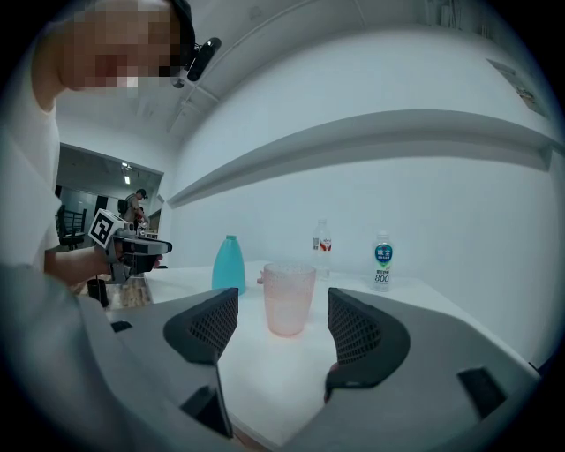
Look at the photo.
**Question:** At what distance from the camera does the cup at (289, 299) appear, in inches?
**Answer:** 6.2 in

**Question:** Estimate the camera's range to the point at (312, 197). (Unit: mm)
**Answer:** 739 mm

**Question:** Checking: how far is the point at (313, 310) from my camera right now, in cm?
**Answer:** 24.1 cm

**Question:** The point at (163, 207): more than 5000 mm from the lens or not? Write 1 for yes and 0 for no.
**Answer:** 0

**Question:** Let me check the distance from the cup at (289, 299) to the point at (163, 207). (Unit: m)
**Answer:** 3.715 m

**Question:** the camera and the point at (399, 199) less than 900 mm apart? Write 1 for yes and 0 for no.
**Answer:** 1

